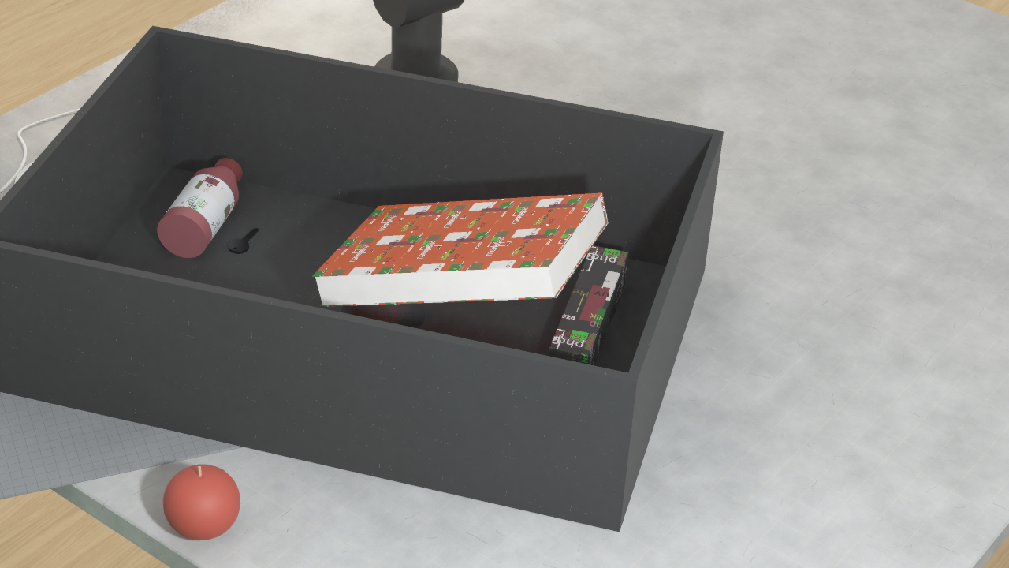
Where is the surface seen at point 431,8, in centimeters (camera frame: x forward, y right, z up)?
(213.1, -8.1, 30.5)

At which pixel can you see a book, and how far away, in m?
(463,251), 1.740 m

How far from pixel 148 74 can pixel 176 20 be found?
222.2 cm

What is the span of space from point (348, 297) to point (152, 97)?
1.284 ft

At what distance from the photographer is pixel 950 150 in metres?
2.19

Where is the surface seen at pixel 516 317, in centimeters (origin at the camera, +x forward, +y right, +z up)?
(190.0, 1.2, -3.3)

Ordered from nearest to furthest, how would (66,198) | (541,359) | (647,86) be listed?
(541,359), (66,198), (647,86)

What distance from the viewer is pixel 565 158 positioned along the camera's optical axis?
1937 mm

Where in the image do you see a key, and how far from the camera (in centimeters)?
(242, 243), 197.1 centimeters

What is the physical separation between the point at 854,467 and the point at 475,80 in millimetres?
742

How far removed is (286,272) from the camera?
1.94m

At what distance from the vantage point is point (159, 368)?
1.71 metres

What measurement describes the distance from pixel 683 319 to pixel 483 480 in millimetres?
293

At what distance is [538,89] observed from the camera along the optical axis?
2257 mm

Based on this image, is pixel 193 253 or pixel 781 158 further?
pixel 781 158

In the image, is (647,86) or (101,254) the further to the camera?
(647,86)

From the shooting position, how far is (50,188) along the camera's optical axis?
1.81 meters

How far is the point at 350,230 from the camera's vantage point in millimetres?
2004

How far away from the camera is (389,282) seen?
1736 millimetres
